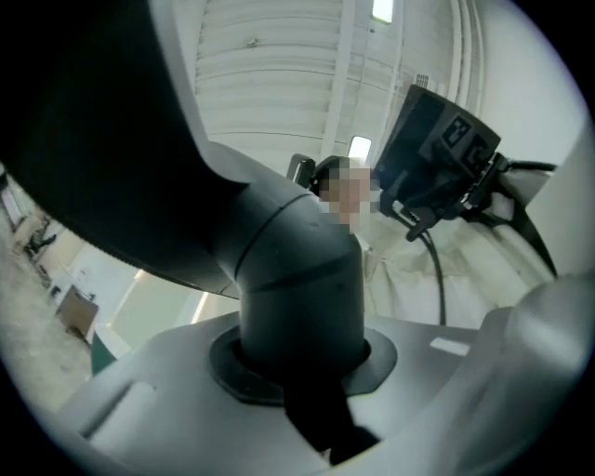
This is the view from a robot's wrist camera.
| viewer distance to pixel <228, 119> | 123.6cm. |
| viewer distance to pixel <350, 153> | 116.1cm. |
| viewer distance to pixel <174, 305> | 170.6cm. |
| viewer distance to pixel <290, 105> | 114.4cm. |
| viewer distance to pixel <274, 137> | 137.0cm. |
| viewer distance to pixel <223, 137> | 136.9cm. |
